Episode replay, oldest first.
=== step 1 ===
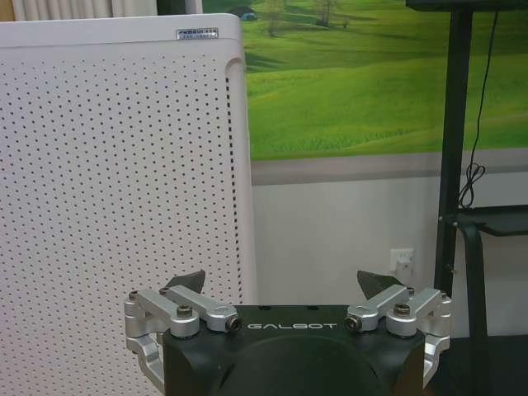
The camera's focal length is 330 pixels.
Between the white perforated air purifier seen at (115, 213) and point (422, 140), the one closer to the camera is the white perforated air purifier seen at (115, 213).
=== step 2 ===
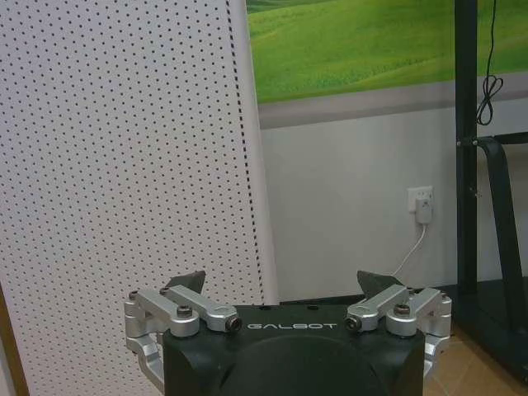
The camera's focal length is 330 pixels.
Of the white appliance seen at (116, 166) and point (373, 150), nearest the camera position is the white appliance seen at (116, 166).
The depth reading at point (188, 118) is 585 mm.
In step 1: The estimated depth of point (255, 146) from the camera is 1093 mm.
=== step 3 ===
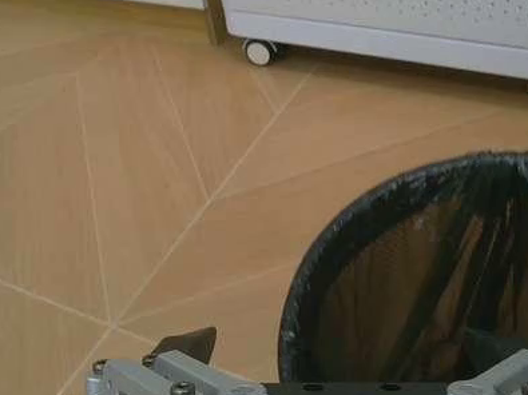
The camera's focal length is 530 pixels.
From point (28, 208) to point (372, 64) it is 566 mm.
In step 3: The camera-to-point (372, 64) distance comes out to 878 mm.
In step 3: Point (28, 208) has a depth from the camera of 729 mm.
